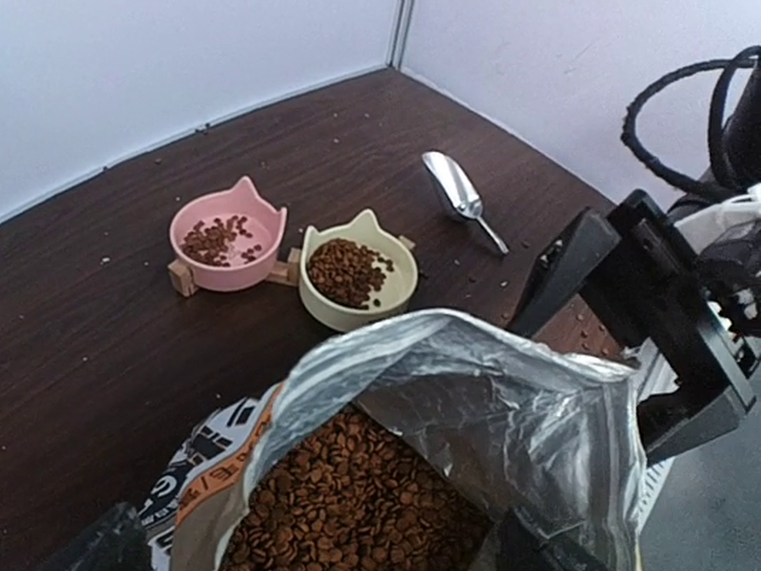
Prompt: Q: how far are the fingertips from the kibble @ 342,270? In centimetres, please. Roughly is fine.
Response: 43

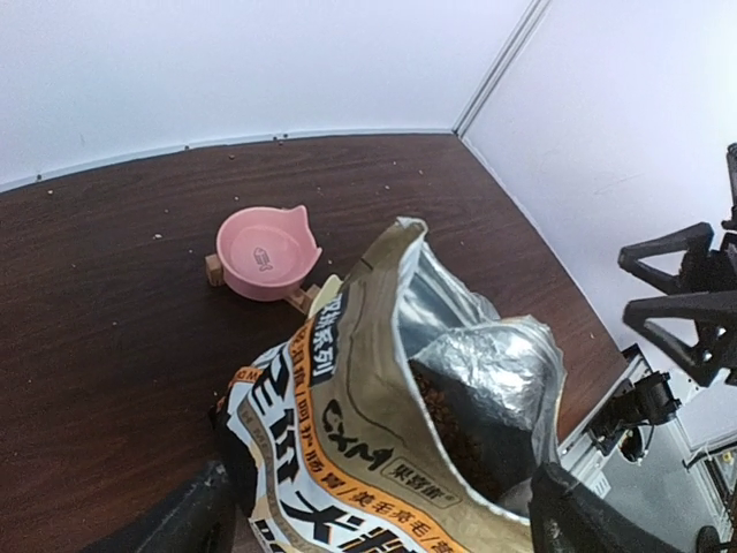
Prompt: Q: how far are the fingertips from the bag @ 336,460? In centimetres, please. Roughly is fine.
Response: 7

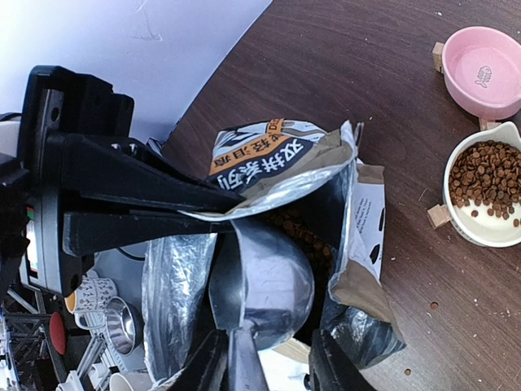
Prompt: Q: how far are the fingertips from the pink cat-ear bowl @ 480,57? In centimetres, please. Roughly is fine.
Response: 41

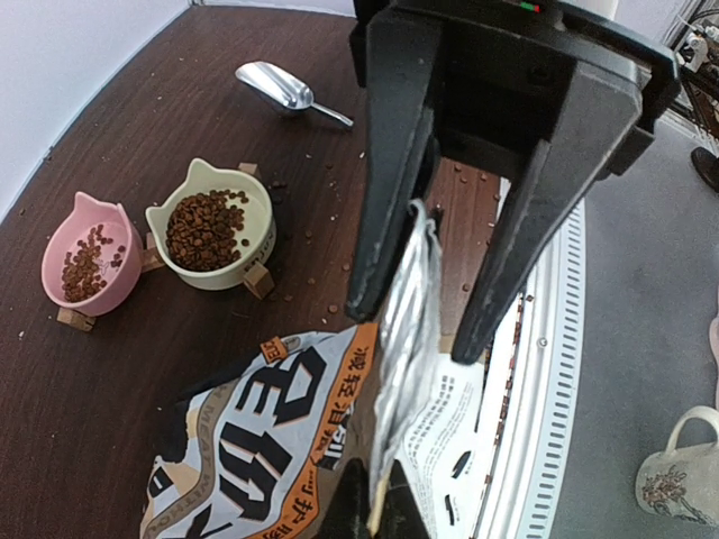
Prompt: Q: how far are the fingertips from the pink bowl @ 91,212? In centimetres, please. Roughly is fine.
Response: 44

